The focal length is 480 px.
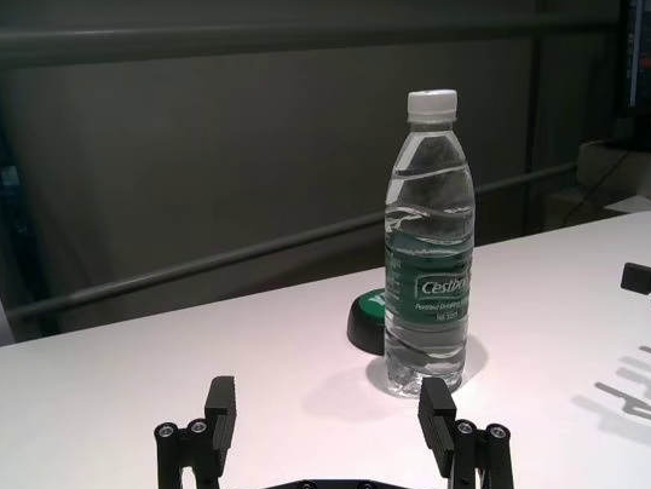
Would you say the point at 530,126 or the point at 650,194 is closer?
the point at 650,194

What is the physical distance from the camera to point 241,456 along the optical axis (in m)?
0.32

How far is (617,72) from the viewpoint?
991mm

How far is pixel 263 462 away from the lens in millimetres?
317

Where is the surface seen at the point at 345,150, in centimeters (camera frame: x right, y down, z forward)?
(4.5, -21.6, 110.8)

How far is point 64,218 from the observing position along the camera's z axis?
0.85 metres

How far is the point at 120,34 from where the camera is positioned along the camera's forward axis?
24.91 inches

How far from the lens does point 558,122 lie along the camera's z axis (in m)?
1.40

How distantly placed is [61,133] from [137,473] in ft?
2.25

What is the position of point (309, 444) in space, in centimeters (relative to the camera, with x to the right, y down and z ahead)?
(-1.2, 14.2, 33.1)

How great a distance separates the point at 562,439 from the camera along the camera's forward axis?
1.063 feet

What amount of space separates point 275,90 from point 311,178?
210 mm

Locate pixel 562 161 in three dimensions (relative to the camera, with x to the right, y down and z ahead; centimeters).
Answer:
(70.0, -24.5, 144.0)

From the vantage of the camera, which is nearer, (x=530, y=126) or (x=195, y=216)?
(x=195, y=216)

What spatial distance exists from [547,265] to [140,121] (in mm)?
715

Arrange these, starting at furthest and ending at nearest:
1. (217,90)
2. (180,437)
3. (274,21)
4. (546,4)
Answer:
(546,4) → (217,90) → (274,21) → (180,437)

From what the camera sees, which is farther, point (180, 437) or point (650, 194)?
point (650, 194)

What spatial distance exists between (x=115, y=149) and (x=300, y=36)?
0.39 metres

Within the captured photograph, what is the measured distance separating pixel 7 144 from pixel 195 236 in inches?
14.49

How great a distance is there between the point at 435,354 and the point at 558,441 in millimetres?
98

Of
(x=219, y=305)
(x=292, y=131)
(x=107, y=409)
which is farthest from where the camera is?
(x=292, y=131)

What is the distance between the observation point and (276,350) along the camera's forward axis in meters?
0.46

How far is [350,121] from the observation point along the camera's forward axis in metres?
1.09
